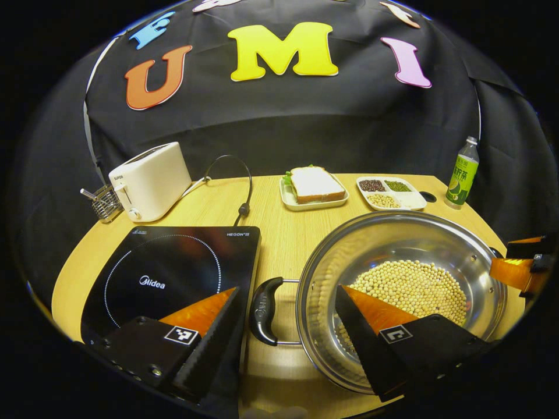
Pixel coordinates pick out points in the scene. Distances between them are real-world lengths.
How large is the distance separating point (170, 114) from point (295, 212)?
57.0cm

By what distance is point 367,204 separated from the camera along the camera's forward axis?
35.8 centimetres

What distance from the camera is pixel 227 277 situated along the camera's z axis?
18.7 cm

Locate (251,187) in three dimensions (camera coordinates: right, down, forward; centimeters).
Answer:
(-7.1, -6.3, 46.8)

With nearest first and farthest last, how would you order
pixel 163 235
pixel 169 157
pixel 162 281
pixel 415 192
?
pixel 162 281 < pixel 163 235 < pixel 415 192 < pixel 169 157

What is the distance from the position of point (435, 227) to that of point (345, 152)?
460 mm

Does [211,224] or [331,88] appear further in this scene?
[331,88]

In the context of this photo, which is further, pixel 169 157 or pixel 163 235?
pixel 169 157

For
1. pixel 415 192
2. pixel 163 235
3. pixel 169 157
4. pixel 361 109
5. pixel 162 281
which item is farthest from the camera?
pixel 361 109

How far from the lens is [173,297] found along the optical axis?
0.160 metres

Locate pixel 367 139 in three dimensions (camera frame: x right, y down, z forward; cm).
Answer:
(29.5, -27.5, 54.1)

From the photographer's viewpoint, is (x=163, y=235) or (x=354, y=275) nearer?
(x=354, y=275)

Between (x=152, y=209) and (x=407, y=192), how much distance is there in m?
0.599

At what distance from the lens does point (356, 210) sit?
0.344 m

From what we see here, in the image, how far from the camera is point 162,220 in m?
0.389

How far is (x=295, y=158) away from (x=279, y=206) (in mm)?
277

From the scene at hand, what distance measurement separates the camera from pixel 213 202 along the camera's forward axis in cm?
44.1

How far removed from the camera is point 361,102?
0.464 metres

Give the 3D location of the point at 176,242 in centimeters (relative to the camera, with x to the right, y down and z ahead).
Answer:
(-15.4, 5.5, 24.4)

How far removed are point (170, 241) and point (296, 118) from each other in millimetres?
511

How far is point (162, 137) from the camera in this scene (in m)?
0.524

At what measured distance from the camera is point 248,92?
1.536 feet

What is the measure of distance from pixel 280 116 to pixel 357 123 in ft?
0.815
